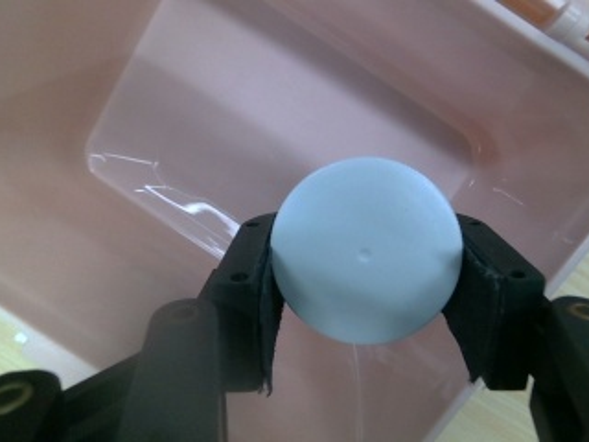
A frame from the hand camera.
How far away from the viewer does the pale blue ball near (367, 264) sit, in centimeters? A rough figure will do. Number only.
8
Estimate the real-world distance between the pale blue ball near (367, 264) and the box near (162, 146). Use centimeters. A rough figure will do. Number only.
20
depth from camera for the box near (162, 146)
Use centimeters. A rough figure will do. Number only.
25
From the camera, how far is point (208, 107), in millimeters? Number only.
240
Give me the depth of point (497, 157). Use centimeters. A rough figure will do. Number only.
21
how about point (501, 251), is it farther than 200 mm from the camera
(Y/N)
N.
